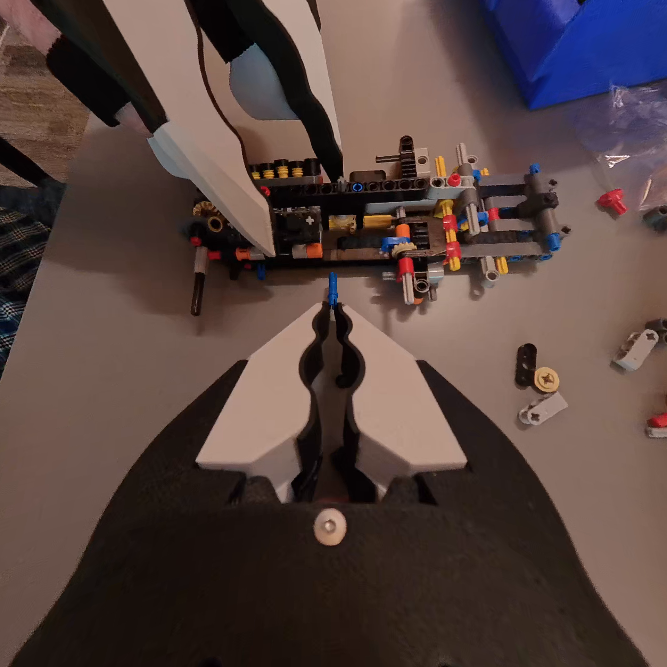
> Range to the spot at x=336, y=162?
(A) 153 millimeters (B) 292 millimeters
A
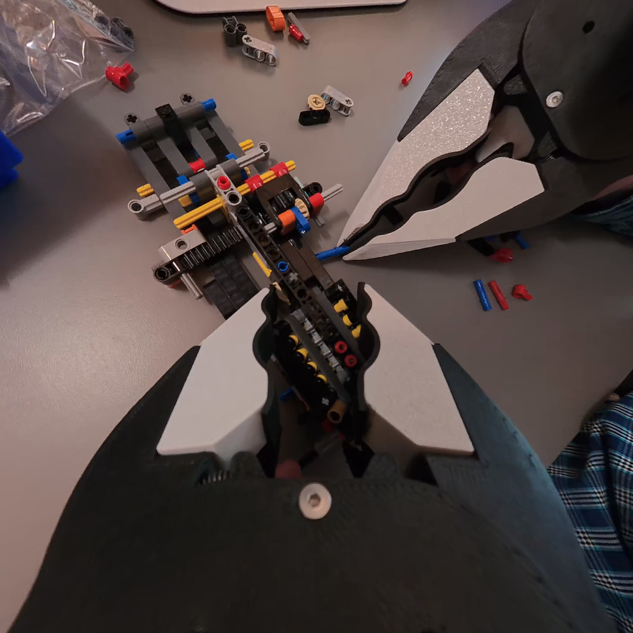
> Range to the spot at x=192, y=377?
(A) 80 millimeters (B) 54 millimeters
A
